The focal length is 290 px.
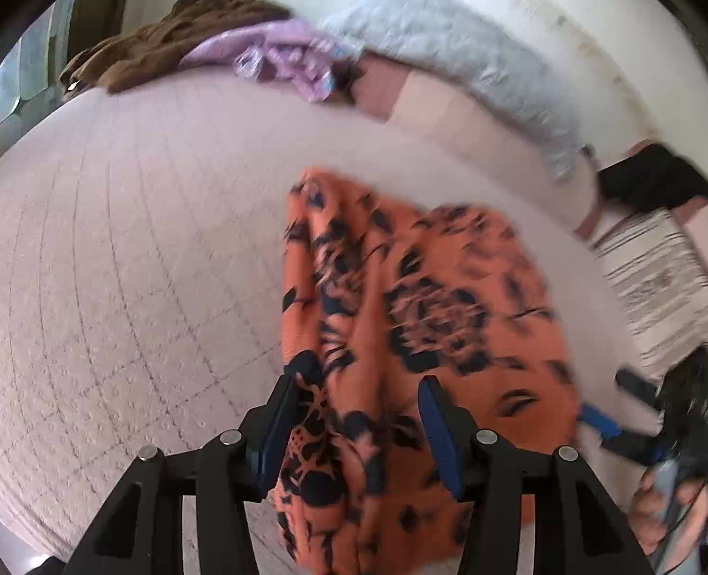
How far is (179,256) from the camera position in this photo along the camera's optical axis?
0.177m

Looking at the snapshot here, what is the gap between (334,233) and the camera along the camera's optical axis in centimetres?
16.1

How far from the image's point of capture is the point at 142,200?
0.188 m

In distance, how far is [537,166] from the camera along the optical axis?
21.01 inches

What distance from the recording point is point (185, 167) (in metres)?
0.227

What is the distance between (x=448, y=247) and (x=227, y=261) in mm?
156

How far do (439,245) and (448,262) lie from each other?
16 mm

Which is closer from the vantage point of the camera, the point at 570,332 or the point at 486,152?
the point at 570,332

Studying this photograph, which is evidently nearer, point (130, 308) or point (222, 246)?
point (130, 308)

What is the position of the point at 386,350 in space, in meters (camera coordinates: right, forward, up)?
(0.015, 0.136, -0.030)

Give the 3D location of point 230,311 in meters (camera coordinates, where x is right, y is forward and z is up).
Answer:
(-0.078, 0.172, -0.015)

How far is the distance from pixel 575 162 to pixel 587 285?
0.293 m

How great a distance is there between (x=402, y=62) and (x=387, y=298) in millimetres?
520

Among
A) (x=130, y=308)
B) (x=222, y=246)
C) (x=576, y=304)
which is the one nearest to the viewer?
(x=130, y=308)

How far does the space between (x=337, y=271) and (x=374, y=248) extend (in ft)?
0.109

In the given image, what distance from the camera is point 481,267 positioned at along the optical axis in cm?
19.4

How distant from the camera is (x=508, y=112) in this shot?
1.435ft

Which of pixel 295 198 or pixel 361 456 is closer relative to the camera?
pixel 361 456

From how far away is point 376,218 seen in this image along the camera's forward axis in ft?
0.617

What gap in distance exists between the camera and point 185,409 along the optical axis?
0.128 meters

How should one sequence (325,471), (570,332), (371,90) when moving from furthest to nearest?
1. (371,90)
2. (570,332)
3. (325,471)

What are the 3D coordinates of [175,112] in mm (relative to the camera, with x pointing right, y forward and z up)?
(-232, 275, 233)
